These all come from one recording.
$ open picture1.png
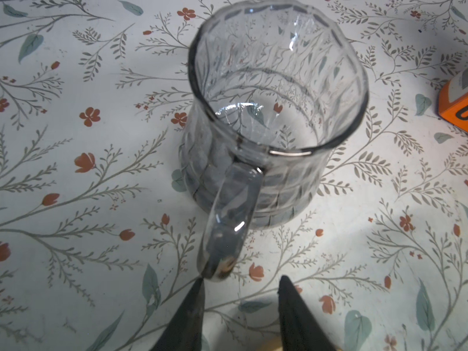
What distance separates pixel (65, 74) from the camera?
18.4 cm.
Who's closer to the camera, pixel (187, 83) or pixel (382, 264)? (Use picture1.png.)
Pixel (382, 264).
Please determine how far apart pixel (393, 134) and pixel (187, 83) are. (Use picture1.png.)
20.9 cm.
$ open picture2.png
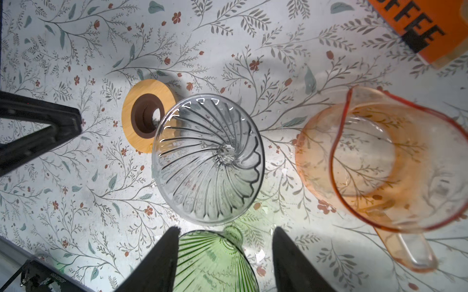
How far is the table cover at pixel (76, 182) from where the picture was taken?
32.6 cm.
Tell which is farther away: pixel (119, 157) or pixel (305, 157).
Pixel (119, 157).
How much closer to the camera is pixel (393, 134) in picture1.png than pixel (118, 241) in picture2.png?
10.1 cm.
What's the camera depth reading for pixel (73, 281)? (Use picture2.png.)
33.4 cm.
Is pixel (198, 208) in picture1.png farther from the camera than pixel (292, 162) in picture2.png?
No.
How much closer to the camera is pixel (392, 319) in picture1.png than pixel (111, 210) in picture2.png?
15.7 cm.
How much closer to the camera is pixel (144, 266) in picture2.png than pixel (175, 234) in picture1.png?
8.5 cm.
